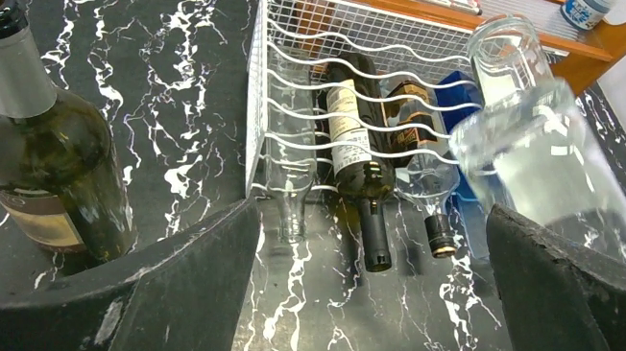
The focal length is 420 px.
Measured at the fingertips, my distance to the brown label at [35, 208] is 24.7 cm.
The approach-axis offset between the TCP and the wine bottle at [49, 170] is 7.0 cm.
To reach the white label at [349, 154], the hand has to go left.
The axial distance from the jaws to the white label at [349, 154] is 23.3 cm.
